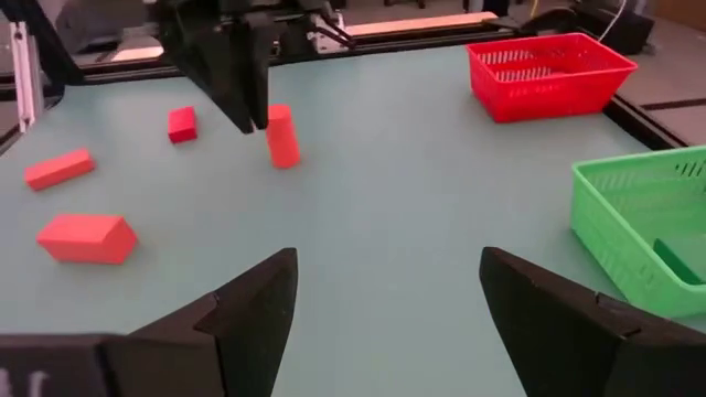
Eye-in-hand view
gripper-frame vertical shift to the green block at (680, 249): down: 5.7 centimeters
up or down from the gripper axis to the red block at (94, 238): down
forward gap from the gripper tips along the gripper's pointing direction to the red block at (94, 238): 14.7 centimeters
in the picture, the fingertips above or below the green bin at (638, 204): below
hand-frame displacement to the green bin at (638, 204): right: 21.7 centimeters, down: 4.7 centimeters, forward: 17.1 centimeters
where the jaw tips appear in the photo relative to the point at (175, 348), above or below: above
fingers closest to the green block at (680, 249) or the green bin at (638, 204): the green block
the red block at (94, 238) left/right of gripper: left
